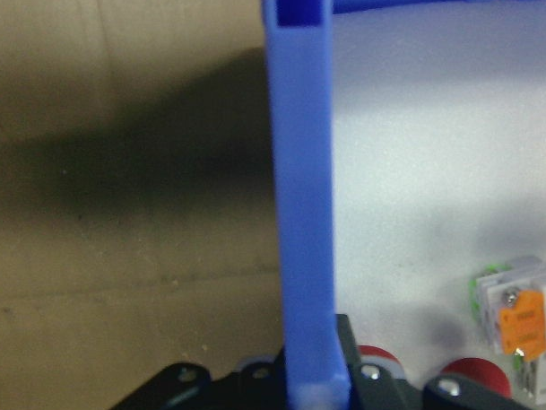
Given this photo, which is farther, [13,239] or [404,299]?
[13,239]

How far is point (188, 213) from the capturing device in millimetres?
244

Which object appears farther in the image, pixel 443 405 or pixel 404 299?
pixel 404 299

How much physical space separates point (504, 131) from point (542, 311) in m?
0.08

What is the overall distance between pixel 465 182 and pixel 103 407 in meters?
0.26

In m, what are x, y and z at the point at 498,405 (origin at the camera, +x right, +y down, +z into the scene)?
(0.054, 0.048, 0.098)

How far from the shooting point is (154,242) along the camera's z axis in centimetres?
24.8

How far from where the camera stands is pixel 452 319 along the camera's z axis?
0.20m

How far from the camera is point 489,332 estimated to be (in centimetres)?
18.2

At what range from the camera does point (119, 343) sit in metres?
0.26

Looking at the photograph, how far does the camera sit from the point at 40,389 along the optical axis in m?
0.27

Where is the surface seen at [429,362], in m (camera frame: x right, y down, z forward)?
(0.078, 0.079, 0.205)

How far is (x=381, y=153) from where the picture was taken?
0.601ft

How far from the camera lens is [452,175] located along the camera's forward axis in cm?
18.2

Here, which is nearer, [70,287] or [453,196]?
[453,196]

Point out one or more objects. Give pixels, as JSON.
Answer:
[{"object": "blue wall", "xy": [299, 214]}]

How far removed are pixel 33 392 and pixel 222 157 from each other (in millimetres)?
199

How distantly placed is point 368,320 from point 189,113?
0.472 feet
